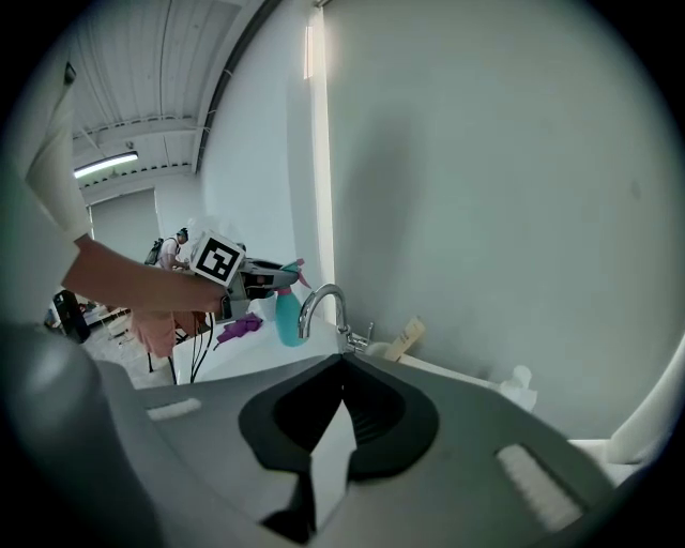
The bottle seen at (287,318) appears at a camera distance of 343 millimeters.
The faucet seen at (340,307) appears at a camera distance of 382 millimeters.
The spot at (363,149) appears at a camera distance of 455 millimeters.
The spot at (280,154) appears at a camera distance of 487 millimeters.
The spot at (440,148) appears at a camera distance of 319 millimeters.
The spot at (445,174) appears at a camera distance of 335 millimeters.
